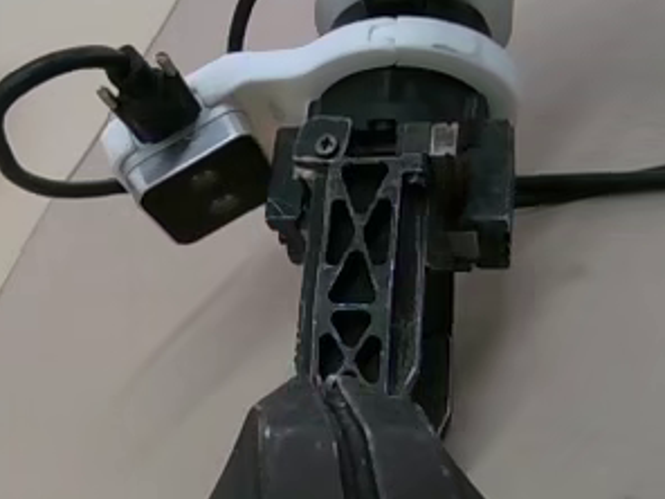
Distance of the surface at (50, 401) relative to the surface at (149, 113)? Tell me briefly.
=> Looks like 147 mm.
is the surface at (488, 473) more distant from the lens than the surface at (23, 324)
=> No
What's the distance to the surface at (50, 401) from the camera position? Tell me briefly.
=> The surface at (50, 401) sits about 331 mm away.
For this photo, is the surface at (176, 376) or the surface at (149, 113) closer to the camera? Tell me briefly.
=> The surface at (149, 113) is closer to the camera.
